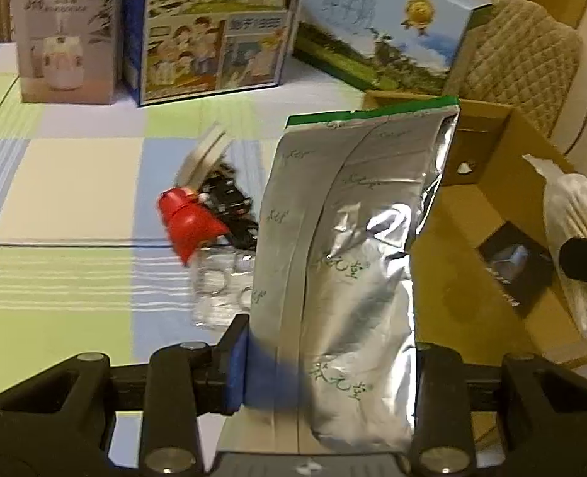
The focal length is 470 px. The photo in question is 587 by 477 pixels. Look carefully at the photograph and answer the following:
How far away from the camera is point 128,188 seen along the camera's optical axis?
1.606ft

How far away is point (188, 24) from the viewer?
1.787 feet

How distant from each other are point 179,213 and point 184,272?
55 millimetres

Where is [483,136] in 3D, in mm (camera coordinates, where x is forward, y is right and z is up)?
(554, 241, 128)

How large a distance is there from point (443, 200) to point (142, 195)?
36.7cm

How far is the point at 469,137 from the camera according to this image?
0.55 meters

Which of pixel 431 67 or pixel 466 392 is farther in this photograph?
pixel 431 67

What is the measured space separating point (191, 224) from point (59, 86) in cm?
31.3

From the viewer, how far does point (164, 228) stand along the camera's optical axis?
461mm

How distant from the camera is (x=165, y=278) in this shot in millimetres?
420

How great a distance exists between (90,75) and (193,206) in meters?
0.27

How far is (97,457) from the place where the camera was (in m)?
0.06

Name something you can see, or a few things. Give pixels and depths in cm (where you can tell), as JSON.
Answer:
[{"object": "silver foil pouch", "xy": [353, 241]}, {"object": "checked tablecloth", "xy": [5, 203], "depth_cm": 43.4}]

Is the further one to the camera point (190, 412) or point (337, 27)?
point (337, 27)

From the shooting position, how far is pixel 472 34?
0.63 m

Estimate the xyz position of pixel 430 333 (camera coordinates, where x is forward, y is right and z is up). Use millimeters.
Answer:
(378, 114, -80)

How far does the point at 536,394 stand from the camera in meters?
0.07

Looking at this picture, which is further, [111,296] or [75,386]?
[111,296]
